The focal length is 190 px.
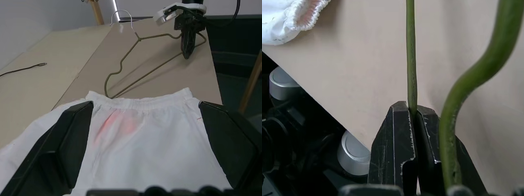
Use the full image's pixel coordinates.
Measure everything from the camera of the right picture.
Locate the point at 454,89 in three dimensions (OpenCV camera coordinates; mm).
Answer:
(19, -3, 60)

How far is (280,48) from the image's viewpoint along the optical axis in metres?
0.219

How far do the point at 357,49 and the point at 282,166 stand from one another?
0.268 meters

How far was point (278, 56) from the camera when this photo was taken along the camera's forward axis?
0.731 ft

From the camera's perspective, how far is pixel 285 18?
191 millimetres

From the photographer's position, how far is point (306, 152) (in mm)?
329

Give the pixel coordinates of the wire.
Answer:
[411, 53]

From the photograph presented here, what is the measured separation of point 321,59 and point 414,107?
13.8 centimetres

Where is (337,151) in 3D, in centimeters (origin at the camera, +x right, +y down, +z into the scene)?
(-9.5, 9.2, 33.1)

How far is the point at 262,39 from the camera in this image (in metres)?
0.206

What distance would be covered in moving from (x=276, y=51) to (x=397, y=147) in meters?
0.222

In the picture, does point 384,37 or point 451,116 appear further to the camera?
point 384,37

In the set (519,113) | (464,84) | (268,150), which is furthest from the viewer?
(268,150)

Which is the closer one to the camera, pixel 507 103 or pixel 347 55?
pixel 507 103

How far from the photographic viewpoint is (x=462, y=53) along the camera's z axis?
4.84 inches

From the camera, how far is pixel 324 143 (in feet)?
1.092

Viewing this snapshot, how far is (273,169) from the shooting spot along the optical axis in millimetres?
310

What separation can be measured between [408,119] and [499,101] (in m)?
0.073
